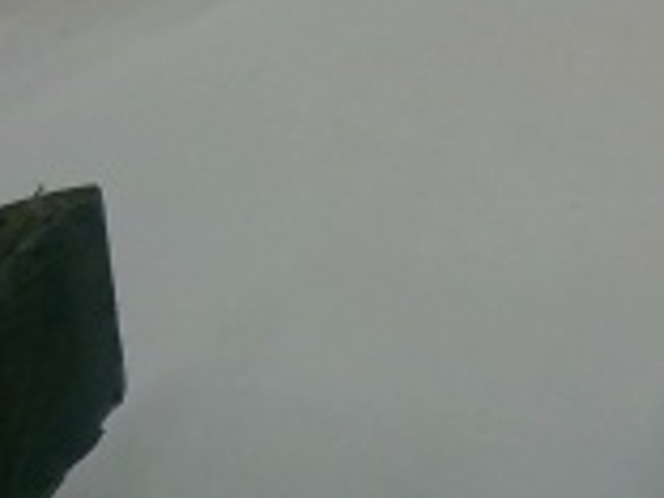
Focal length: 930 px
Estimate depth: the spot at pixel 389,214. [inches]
It's about 8.4 in away.

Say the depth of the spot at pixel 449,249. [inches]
About 8.1 in.

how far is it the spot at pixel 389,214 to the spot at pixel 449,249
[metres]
Somewhere around 0.017 m.

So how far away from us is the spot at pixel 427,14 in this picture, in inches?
10.6 in from the camera.

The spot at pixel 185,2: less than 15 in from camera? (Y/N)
Y

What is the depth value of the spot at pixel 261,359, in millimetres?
About 186 mm from the camera.

